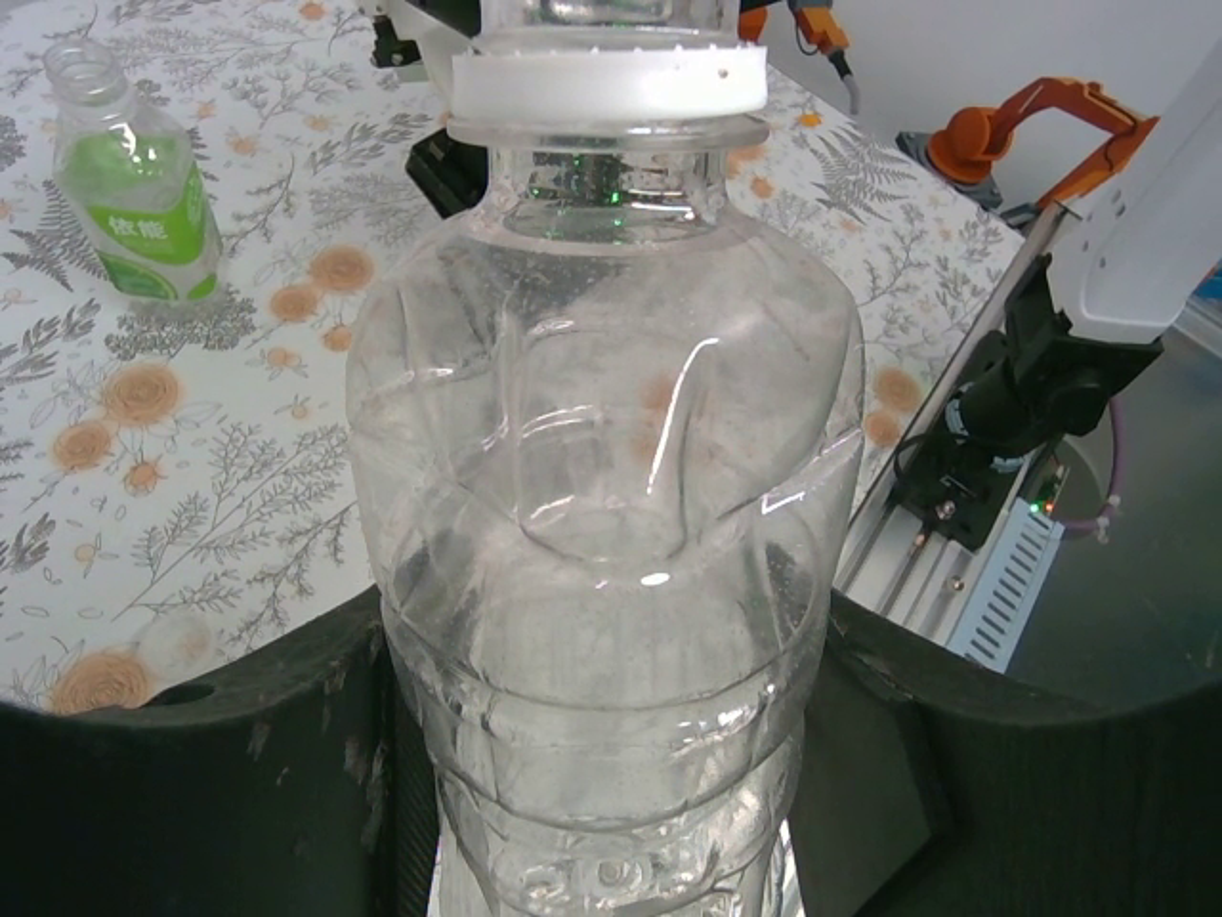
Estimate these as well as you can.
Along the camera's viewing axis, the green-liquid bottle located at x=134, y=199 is 376 millimeters out.
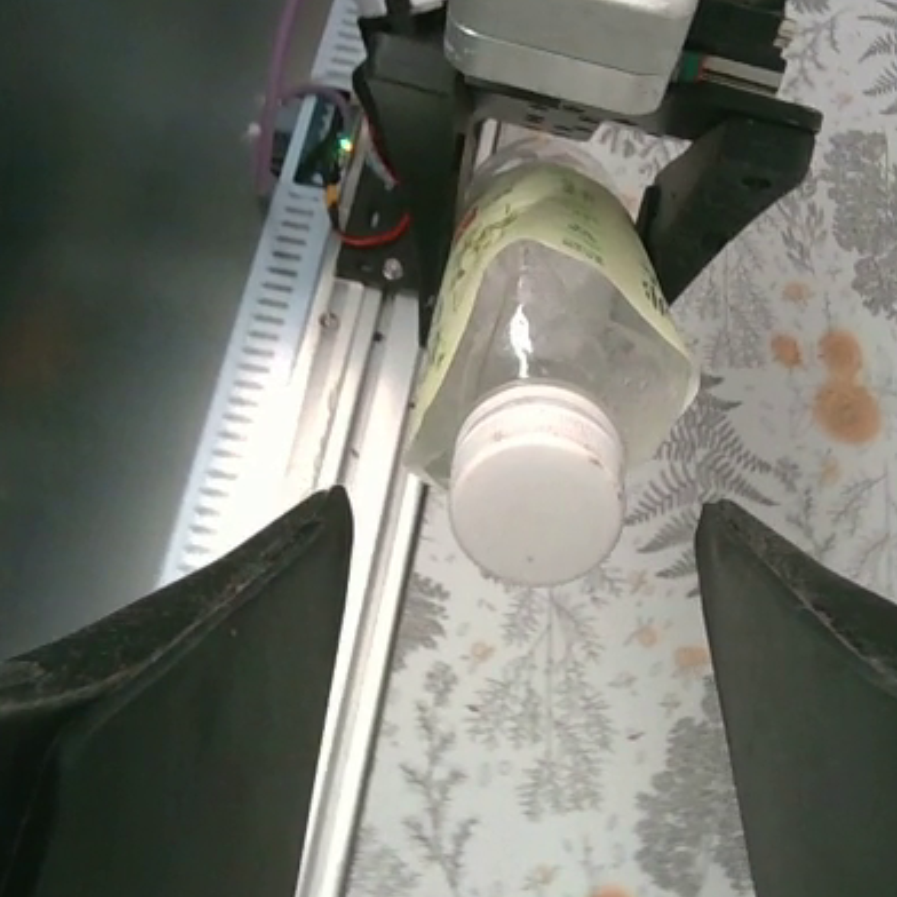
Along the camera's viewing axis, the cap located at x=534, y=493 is 149 millimeters out.
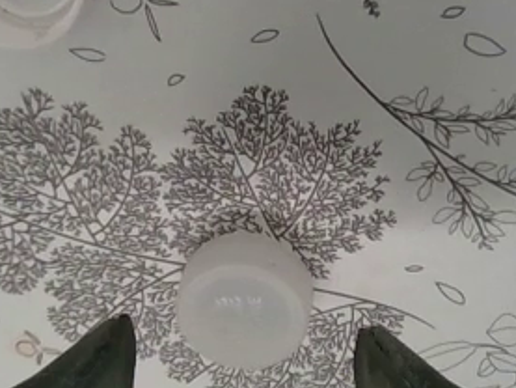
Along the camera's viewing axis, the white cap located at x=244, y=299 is 163 millimeters out.
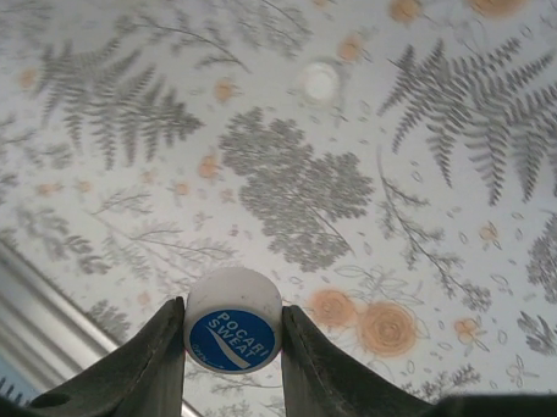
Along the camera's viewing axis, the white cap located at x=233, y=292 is 134 millimeters out.
